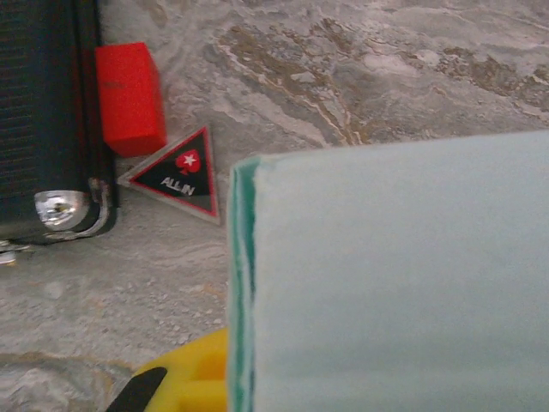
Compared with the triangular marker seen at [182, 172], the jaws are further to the right in the image.
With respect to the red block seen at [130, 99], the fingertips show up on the right side of the frame.
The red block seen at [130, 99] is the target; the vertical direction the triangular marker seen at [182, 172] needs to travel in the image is up.
